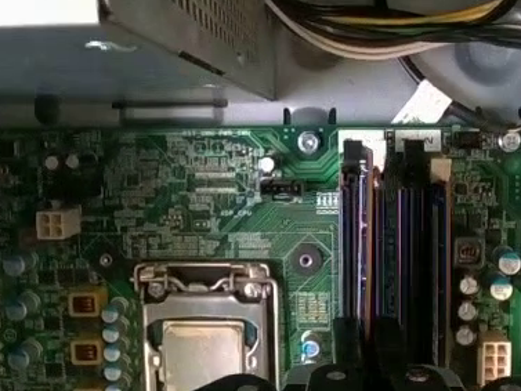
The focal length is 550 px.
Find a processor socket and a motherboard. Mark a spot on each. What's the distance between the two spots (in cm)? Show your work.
Processor socket: at (209, 312), depth ≈ 20.0 cm
Motherboard: at (80, 275), depth ≈ 20.4 cm
Gap across the image ≈ 5.1 cm
Depth gap = 20.4 − 20.0 = 0.4 cm
Distance = √(gap across the image² + depth gap²) = √(5.1² + 0.4²) = 5.1 cm
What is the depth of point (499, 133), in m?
0.195
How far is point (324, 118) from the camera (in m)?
0.207
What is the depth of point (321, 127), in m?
0.199
